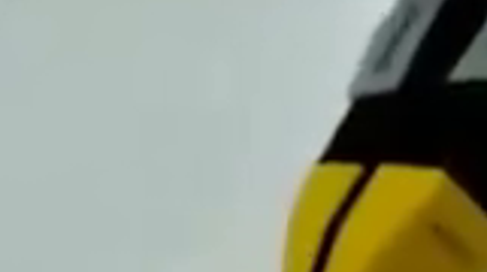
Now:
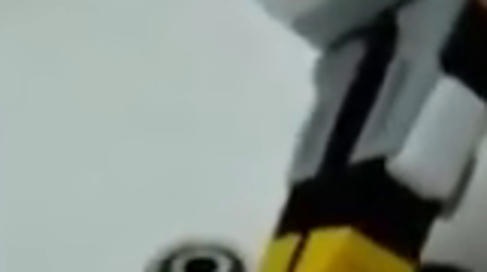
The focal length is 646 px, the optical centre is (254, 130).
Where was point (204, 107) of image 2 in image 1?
[238, 94]
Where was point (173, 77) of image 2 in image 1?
[192, 48]
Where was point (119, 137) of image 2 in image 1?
[121, 145]
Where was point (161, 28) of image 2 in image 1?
out of view
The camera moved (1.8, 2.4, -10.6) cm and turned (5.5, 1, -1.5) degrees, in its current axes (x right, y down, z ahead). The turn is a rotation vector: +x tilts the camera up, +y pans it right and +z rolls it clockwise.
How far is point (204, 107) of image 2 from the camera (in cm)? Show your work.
Same point in image 1: (238, 94)
Lens distortion: small
With the camera's turn undone = (238, 94) rotated by (-5.5, -1, 1.5) degrees = (227, 156)
Shift in y = 156 - 107 = 49 px
Pixels from centre = 156 - 130 = 26 px
Depth = (focal length · move down - pixels from centre · move ahead) / shift = (646 · 2.4 - 26 · (-10.6)) / 49 = (1550.4 - (-275.6)) / 49 = 1826 / 49 = 37.3 cm
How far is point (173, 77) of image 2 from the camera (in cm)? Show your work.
Same point in image 1: (192, 48)
Lens distortion: small
With the camera's turn undone = (192, 48) rotated by (-5.5, -1, 1.5) degrees = (182, 109)
Shift in y = 109 - 77 = 32 px
Pixels from centre = 109 - 130 = -21 px
Depth = (focal length · move down - pixels from centre · move ahead) / shift = (646 · 2.4 - (-21) · (-10.6)) / 32 = (1550.4 - 222.6) / 32 = 1327.8 / 32 = 41.5 cm
